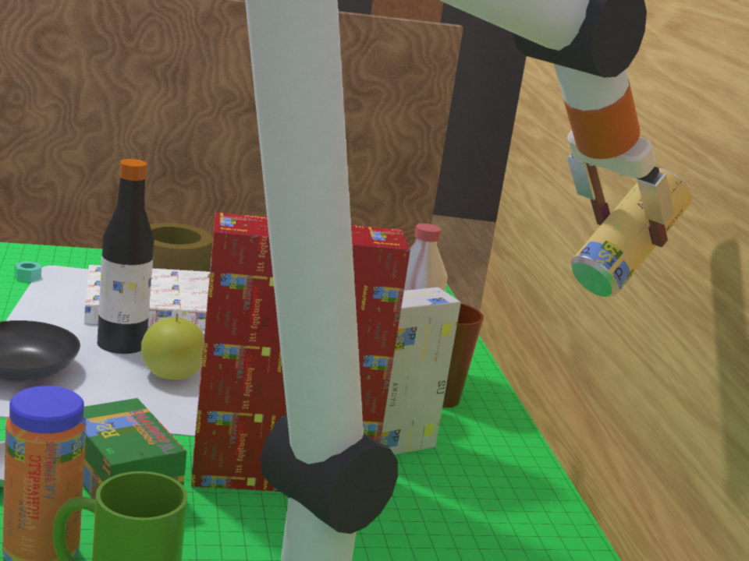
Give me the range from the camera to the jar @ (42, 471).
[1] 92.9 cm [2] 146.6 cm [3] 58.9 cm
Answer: 1
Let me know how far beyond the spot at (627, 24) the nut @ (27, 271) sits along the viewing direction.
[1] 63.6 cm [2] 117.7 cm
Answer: 1
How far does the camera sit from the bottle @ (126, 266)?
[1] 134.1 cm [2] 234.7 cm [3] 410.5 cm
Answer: 1
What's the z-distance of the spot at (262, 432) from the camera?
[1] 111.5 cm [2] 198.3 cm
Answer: 1
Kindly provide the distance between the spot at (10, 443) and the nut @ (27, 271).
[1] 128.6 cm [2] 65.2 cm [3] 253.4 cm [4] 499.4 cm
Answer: 2
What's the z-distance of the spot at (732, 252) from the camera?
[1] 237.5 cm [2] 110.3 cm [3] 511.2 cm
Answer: 2
